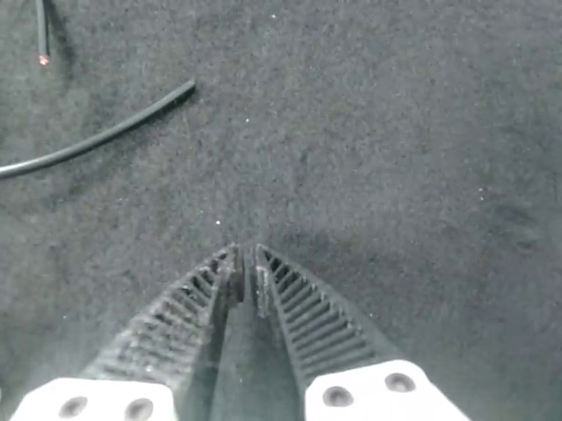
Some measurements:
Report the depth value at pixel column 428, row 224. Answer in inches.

It's about 5.5 inches away.

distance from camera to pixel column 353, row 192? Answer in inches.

Looks like 5.5 inches.

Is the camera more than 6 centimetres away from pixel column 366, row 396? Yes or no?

yes

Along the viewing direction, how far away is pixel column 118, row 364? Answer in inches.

Pixel column 118, row 364 sits about 3.2 inches away.

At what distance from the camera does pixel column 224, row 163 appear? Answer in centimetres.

Its depth is about 14.0 centimetres.

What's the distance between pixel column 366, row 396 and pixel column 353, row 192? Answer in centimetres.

Around 7.8 centimetres.

